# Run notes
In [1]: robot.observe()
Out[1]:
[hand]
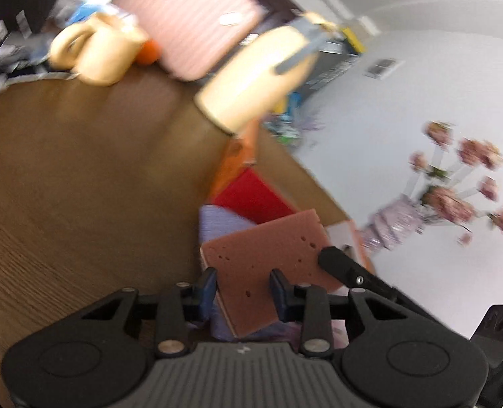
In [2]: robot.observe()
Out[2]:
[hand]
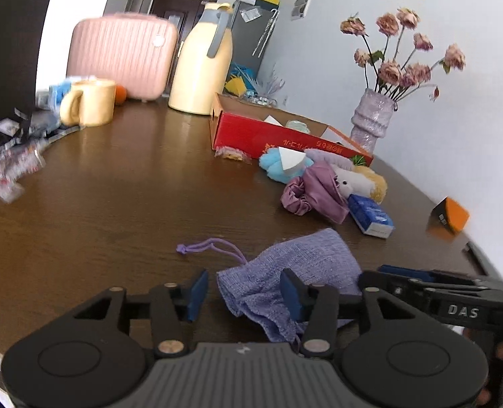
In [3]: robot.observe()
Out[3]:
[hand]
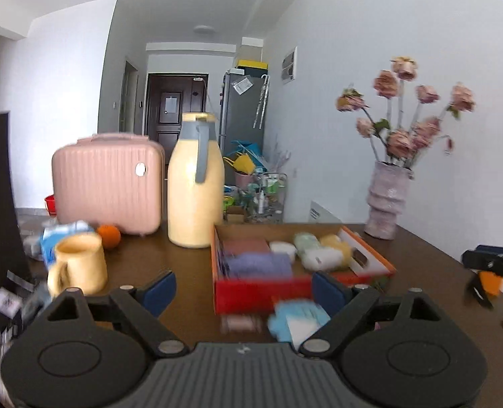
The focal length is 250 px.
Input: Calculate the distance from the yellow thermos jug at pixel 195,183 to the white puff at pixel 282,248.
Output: 0.8 feet
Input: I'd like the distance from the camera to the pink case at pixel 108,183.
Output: 1.7 feet
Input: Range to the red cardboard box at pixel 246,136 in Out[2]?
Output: 1.4 feet
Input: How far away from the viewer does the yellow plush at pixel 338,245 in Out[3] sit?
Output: 1.7 feet
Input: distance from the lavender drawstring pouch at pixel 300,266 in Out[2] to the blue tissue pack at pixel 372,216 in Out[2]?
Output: 0.7 feet
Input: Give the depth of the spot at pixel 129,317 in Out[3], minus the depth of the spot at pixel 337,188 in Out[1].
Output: -4.4 feet
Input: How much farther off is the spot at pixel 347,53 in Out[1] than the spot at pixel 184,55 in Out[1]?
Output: 6.8 feet
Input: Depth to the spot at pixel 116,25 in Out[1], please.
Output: 0.8 feet
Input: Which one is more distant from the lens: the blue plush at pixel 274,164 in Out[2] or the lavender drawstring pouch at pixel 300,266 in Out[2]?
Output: the blue plush
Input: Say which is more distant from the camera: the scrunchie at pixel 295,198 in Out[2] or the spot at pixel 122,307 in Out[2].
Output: the scrunchie at pixel 295,198 in Out[2]
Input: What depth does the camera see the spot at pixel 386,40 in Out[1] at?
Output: 7.4 feet
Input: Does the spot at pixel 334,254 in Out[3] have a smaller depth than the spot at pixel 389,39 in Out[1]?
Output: yep
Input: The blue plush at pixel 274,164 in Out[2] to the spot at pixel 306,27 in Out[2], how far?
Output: 7.0 feet
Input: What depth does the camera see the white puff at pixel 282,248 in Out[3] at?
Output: 1.8 feet
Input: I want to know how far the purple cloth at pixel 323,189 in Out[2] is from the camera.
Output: 1.0 feet
